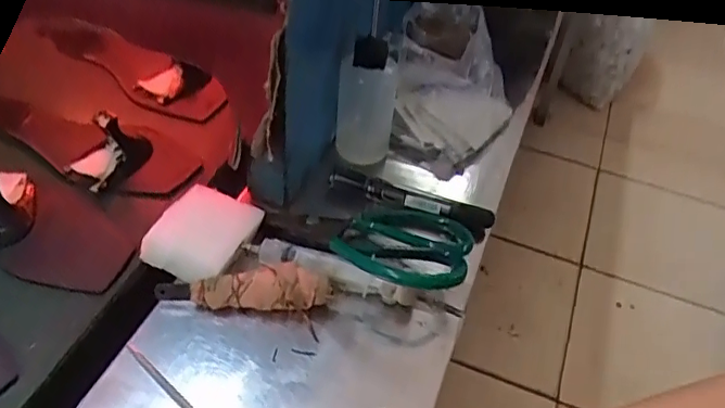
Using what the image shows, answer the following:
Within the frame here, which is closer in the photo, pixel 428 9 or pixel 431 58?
pixel 431 58

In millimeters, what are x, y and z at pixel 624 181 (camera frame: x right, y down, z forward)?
(756, -64, 1795)

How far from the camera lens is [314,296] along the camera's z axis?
0.43m

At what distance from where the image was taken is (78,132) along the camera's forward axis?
590 millimetres

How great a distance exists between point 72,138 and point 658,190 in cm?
170.9

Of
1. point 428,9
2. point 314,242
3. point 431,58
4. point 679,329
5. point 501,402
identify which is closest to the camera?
point 314,242

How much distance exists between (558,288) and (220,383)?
1.26m

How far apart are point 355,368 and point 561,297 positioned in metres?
1.21

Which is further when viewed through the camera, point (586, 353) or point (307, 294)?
point (586, 353)

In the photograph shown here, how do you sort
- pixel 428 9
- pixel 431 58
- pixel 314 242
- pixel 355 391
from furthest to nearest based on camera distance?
pixel 428 9
pixel 431 58
pixel 314 242
pixel 355 391

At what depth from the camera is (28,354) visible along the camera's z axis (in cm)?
41.6

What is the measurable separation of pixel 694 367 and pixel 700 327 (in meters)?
0.15

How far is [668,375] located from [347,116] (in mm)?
1435

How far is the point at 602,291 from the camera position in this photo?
1.51 meters

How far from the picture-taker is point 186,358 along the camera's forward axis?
401 millimetres

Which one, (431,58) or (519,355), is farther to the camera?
(519,355)

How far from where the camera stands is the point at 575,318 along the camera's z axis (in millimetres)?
1531

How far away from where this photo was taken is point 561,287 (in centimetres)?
152.2

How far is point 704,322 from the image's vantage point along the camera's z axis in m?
1.53

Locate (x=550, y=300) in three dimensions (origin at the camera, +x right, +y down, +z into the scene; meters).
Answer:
(0.452, 0.230, 1.493)

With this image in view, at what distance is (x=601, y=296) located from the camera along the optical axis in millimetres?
1509

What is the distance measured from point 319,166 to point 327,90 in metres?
0.07

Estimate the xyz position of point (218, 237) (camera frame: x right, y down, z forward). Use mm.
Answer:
(-103, 24, 448)
